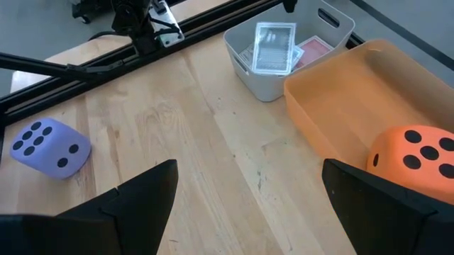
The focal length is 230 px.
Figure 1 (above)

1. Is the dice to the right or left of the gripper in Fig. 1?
left
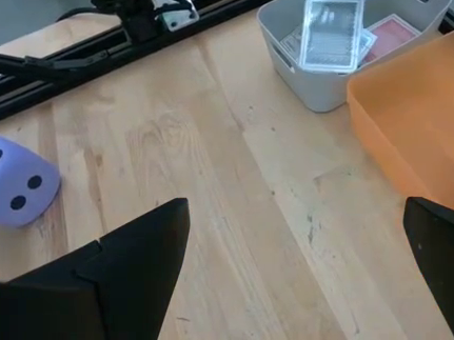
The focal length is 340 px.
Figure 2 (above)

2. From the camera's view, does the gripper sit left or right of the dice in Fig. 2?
right
